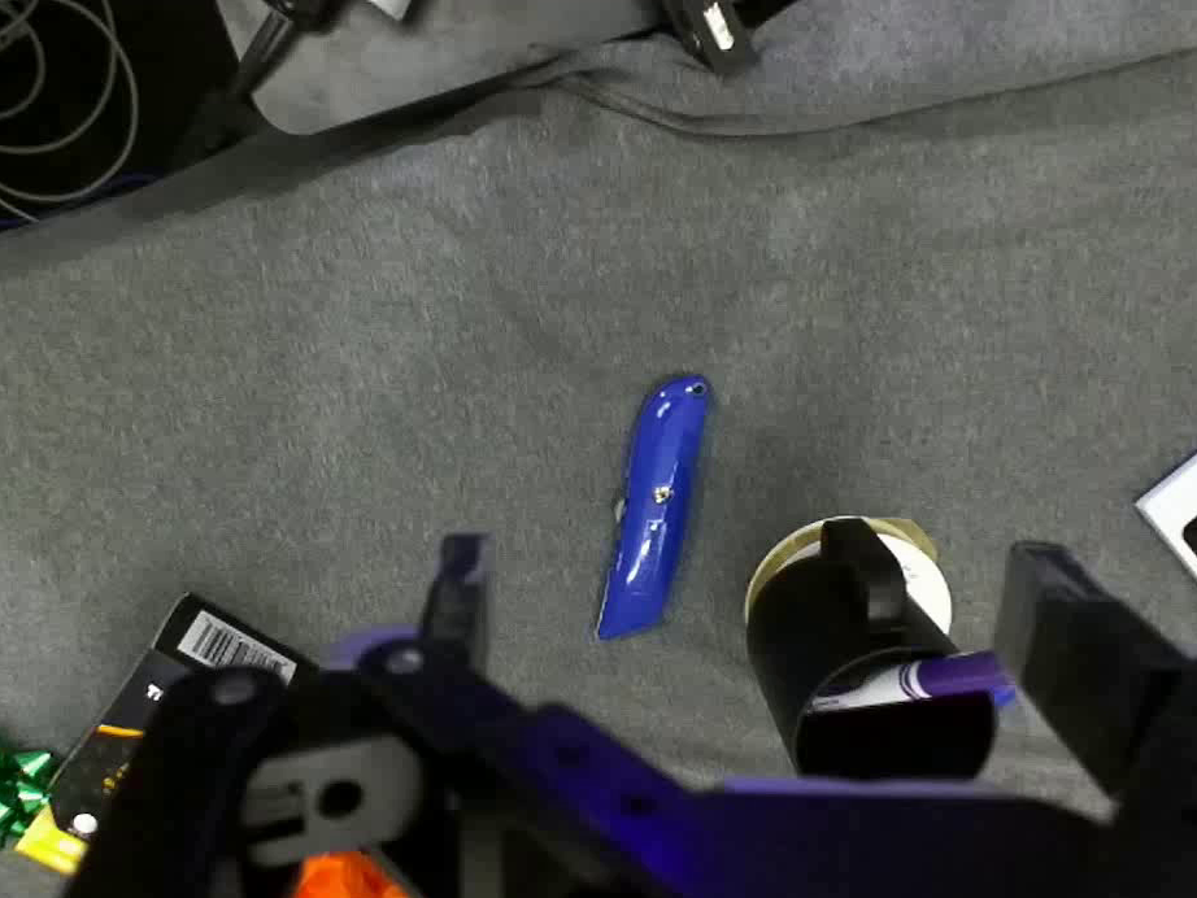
(1) Seen through the back of a slide of this image, which side holds the orange glove at x=345, y=880, right or left?
Solution: right
(2) If the orange glove at x=345, y=880 had been mistakenly moved to exactly where the blue utility knife at x=662, y=456 is, which way would it need to go back in the image, right or left?
Solution: left
(3) Which side of the blue utility knife at x=662, y=456, right or left from the camera's view, can a gripper come in from sideways with no risk of bumping the purple marker at x=969, y=672?
Solution: left
(4) Nudging the purple marker at x=969, y=672 so it sits nearer the image's vertical centre line means moving it which way, left or right?
Solution: left
